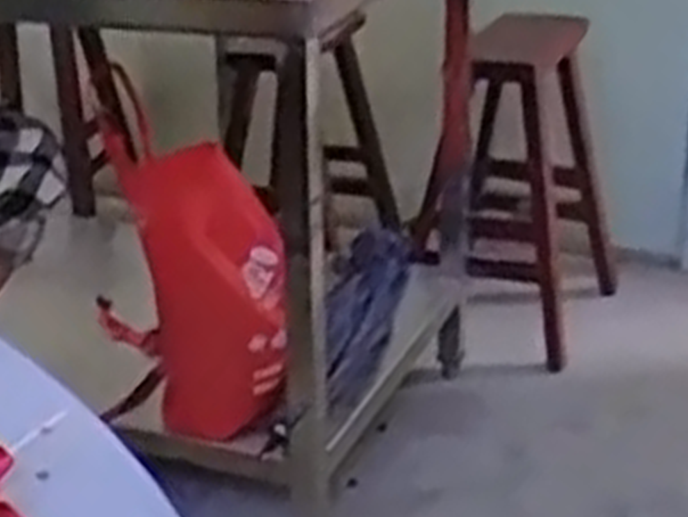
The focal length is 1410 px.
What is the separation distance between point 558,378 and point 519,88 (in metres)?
0.481

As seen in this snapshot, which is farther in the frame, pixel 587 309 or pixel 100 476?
pixel 587 309

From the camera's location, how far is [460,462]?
2.110 metres

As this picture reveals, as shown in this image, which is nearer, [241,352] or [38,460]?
[38,460]

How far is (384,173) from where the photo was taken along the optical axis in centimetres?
257.6

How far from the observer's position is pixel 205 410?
5.966ft

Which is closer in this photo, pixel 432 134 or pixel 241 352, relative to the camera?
pixel 241 352

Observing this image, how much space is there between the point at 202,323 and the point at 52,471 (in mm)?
1242

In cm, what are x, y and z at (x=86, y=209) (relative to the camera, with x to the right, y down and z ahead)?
(-49.6, -9.5, 268.9)

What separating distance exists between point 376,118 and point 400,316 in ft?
1.257

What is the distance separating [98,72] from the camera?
2570mm

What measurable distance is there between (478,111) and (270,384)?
0.662 meters

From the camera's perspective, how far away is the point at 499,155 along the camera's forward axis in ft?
8.167

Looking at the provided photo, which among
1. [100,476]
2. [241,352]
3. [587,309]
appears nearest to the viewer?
[100,476]

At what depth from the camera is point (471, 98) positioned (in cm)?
219.9

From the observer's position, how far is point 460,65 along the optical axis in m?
2.154

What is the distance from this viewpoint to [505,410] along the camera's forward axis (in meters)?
2.257

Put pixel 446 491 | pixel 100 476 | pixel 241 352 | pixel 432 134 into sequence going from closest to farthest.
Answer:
pixel 100 476 < pixel 241 352 < pixel 446 491 < pixel 432 134

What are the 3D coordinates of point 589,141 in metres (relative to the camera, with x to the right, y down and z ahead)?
(0.397, -0.189, 2.382)

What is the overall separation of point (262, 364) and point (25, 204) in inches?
14.04

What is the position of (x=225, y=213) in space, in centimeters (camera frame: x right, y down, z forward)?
(-15.0, -5.8, 178.5)

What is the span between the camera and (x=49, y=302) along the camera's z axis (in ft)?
8.077

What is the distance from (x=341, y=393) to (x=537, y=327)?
0.457 meters
